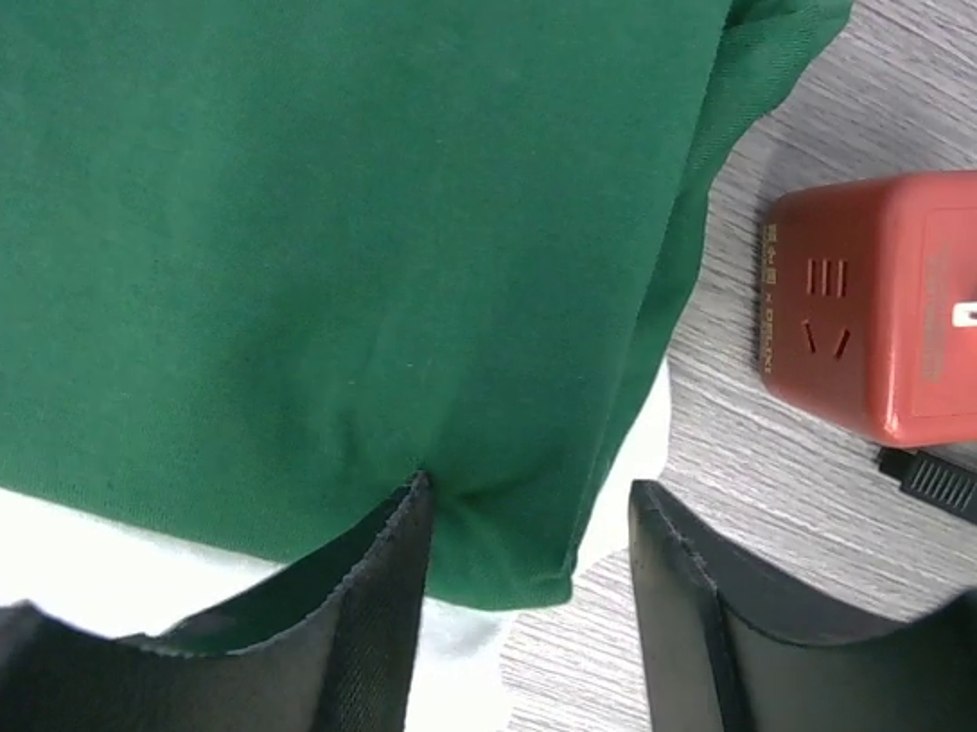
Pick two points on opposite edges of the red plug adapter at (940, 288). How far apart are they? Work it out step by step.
True size ≈ 5.5 cm
Opposite edges: (940, 173), (940, 444)
Size in the image = 444 - 173 = 271 px
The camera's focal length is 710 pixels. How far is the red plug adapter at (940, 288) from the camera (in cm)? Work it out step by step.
Distance = focal length * true size / size in the image = 710 * 5.5 / 271 = 14.4 cm
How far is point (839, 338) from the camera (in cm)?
15.5
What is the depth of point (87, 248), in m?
0.13
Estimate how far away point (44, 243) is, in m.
0.13
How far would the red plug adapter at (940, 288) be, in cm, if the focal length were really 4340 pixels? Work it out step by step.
Distance = focal length * true size / size in the image = 4340 * 5.5 / 271 = 88.1 cm
